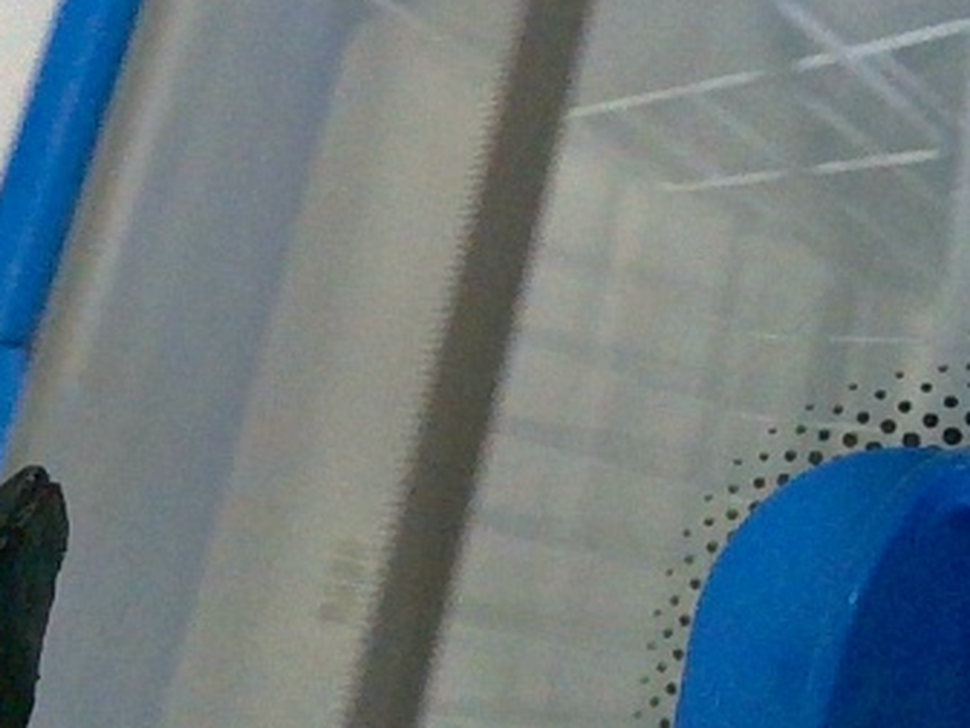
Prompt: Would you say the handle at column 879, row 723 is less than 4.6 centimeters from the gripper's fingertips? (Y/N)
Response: Y

